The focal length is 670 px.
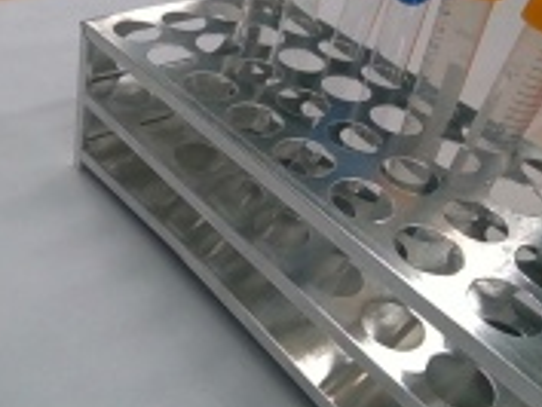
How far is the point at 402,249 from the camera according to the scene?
0.19 m

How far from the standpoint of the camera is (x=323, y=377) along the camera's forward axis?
0.697 ft

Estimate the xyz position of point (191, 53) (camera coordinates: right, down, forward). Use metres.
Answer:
(-0.031, -0.057, 0.250)

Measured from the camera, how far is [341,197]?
0.651ft

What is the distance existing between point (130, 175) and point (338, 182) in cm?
10.4

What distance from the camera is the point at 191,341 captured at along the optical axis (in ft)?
0.77

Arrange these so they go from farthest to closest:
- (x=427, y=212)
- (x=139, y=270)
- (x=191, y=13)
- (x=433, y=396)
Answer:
1. (x=191, y=13)
2. (x=139, y=270)
3. (x=427, y=212)
4. (x=433, y=396)

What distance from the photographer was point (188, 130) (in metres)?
0.25

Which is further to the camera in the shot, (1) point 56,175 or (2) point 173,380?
(1) point 56,175

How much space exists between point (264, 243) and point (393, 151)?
52 millimetres

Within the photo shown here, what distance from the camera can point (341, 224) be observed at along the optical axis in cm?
18.8

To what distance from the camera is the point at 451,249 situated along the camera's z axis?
0.623 ft

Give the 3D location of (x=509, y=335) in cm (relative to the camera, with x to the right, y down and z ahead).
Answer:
(5.5, 3.1, 16.9)

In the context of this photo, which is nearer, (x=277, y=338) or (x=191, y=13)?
(x=277, y=338)

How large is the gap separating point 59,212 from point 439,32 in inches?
6.41

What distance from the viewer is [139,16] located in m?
0.26

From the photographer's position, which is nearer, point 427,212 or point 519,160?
point 427,212

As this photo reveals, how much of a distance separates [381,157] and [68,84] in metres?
0.20

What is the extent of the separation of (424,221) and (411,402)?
5.0cm

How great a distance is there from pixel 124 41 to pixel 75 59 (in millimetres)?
138

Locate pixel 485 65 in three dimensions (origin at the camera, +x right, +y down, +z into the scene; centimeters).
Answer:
(14.6, -9.6, 47.6)

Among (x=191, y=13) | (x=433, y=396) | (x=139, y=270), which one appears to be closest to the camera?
(x=433, y=396)

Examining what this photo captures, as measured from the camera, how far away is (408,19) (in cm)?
24.5
